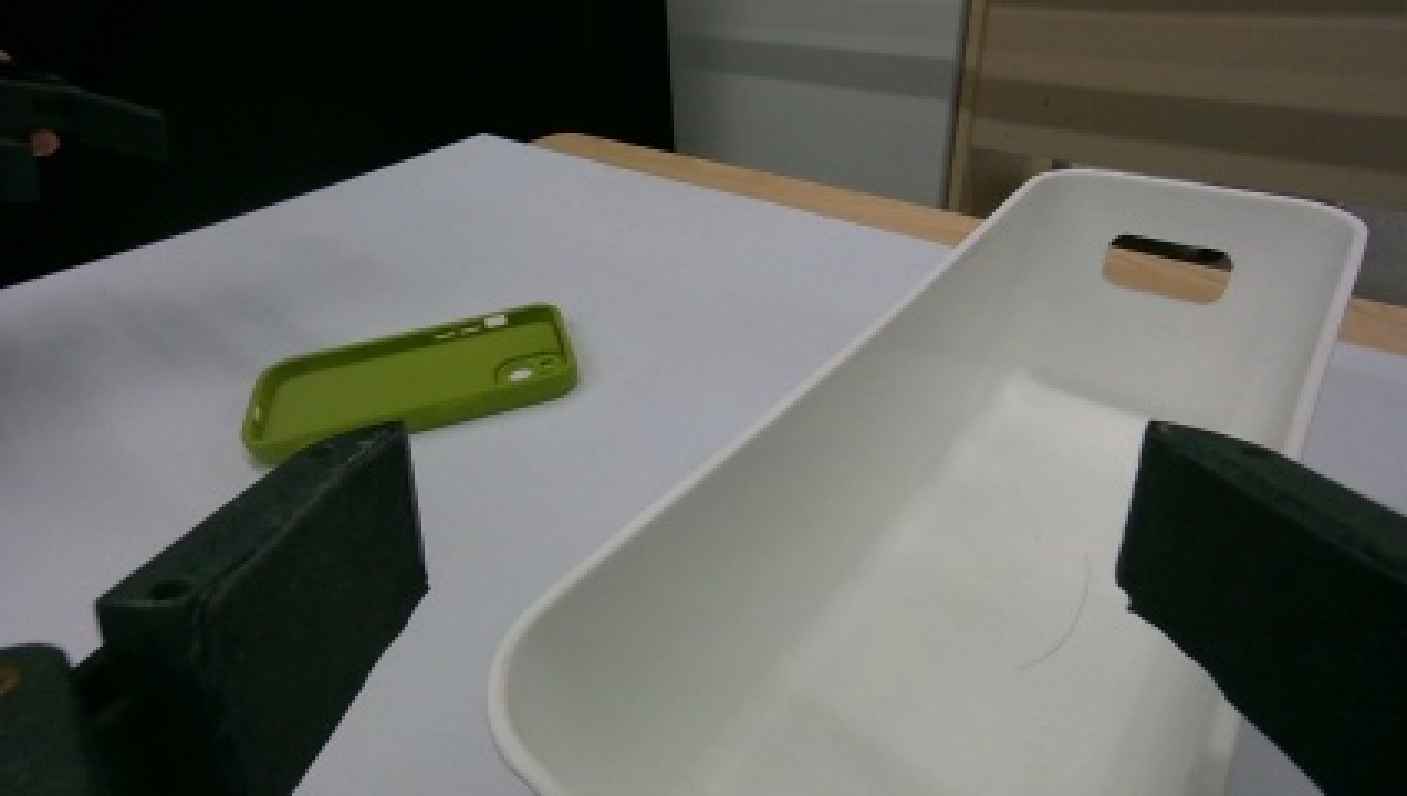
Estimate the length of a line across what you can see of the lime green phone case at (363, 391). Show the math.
Real size ≈ 15.2 cm
Edge pixels: (246, 418), (569, 346)
Apparent size = sqrt((569 - 246)^2 + (418 - 346)^2) = 331 px
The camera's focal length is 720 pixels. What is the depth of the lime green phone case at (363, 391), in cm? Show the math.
Distance from the camera = focal length * real size / apparent size = 720 * 15.2 / 331 = 33.1 cm
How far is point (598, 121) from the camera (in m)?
1.511
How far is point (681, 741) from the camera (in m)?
0.179
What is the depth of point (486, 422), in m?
0.328
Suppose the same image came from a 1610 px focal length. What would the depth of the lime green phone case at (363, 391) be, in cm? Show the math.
Distance from the camera = focal length * real size / apparent size = 1610 * 15.2 / 331 = 73.9 cm
